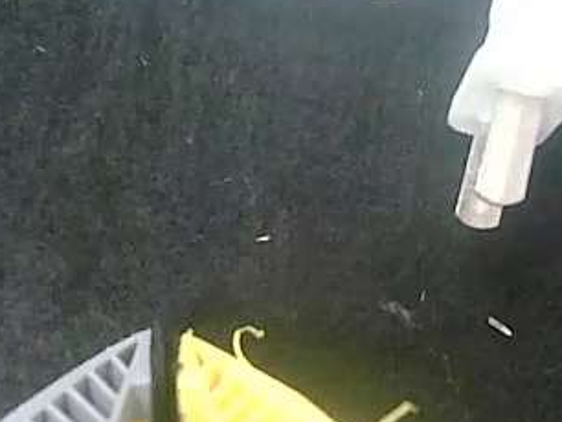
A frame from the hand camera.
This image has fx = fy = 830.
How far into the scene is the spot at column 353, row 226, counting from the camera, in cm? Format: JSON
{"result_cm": 15.6}

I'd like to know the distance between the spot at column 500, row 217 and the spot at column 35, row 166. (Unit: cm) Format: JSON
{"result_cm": 8.6}

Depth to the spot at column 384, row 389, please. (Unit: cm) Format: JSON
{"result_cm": 15.5}

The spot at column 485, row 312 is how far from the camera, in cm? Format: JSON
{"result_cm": 15.6}

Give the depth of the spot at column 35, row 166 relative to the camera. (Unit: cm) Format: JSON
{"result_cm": 15.4}

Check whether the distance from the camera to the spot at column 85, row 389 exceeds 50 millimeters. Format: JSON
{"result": true}

